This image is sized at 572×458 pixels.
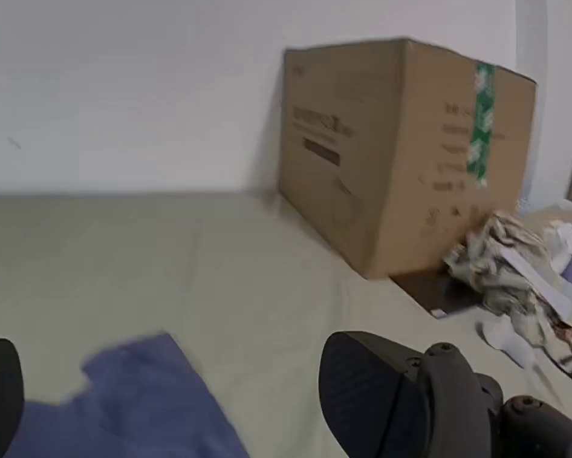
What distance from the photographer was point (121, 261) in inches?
29.77

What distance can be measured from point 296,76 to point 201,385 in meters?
0.894

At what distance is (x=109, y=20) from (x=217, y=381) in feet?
3.342

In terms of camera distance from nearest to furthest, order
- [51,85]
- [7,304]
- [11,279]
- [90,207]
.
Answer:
[7,304] < [11,279] < [51,85] < [90,207]

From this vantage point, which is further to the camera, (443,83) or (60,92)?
(60,92)

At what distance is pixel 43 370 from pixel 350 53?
0.880m

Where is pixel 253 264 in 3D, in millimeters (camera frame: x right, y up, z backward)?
(-76, -86, -836)

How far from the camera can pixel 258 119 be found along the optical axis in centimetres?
113.8

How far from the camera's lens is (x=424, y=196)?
739 millimetres

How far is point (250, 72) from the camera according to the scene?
1060 mm

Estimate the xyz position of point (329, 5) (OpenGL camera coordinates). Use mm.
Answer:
(208, 774, -1071)

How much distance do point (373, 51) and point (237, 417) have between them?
70.6 cm

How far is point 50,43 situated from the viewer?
761mm

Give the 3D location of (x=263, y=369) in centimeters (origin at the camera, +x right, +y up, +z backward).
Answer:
(-2.4, -22.0, -52.1)

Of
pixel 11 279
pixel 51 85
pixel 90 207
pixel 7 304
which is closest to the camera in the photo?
pixel 7 304

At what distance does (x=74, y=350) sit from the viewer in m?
0.463

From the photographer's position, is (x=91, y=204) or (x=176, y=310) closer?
(x=176, y=310)

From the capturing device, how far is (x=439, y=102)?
0.670 m

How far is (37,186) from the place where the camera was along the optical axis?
0.914 m

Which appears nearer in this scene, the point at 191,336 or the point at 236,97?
the point at 191,336

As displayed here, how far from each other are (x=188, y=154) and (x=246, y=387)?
0.822m

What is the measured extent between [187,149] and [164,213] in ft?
0.756

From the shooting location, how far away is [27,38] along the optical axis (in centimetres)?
72.1
